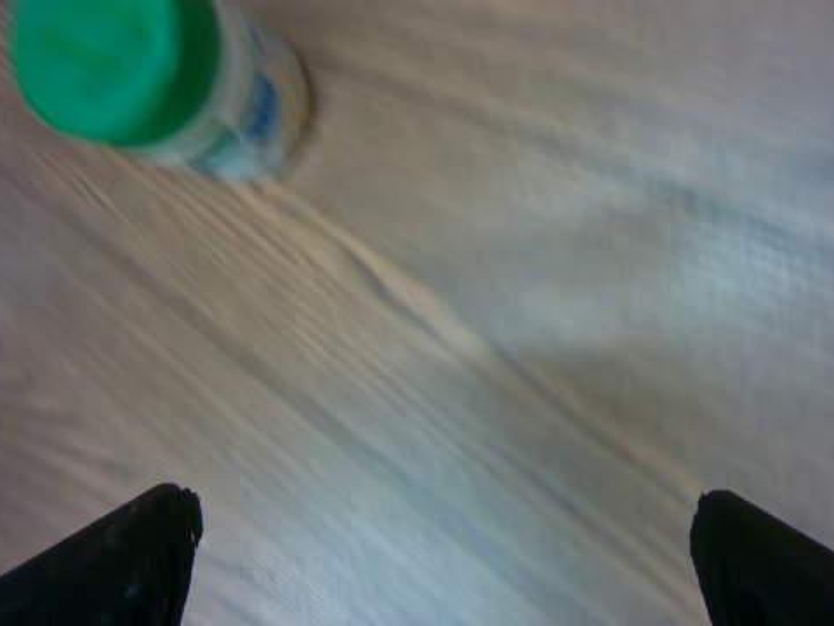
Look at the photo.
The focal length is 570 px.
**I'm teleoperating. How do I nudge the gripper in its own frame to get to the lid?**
108 millimeters to the left, 70 millimeters up, 118 millimeters forward.

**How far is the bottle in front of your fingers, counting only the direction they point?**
Approximately 113 millimeters.

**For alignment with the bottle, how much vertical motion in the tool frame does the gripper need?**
65 millimeters up.

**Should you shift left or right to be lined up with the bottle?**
Left.

